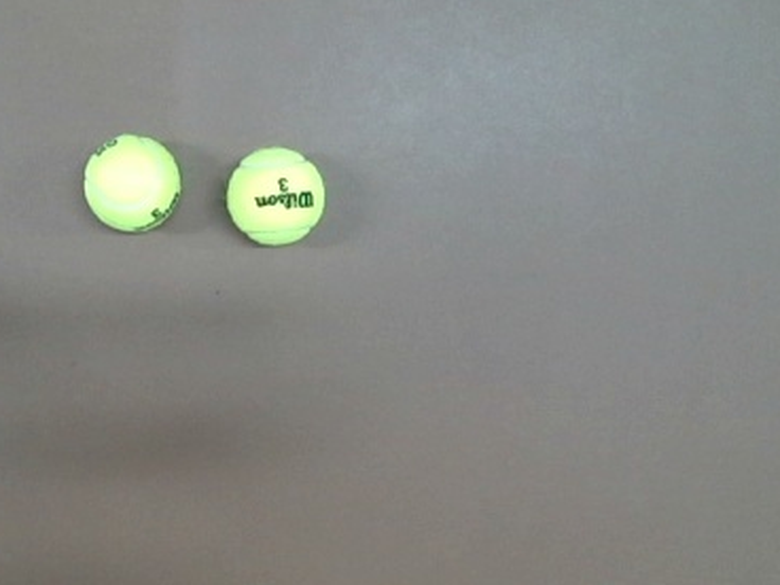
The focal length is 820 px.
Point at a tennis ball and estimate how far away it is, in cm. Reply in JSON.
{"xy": [272, 185], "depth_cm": 55.3}
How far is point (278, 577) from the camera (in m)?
0.675
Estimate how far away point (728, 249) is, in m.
0.607
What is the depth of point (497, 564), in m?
0.665
